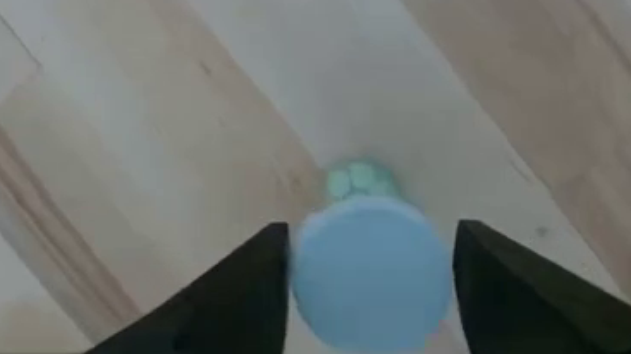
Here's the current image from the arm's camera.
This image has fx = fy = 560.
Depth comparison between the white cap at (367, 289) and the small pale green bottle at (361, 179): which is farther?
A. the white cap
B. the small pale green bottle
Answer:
B
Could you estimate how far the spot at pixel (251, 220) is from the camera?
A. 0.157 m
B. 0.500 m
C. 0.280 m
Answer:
A
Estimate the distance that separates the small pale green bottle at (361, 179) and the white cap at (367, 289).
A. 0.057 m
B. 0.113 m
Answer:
A
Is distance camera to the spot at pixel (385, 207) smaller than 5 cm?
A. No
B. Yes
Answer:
A
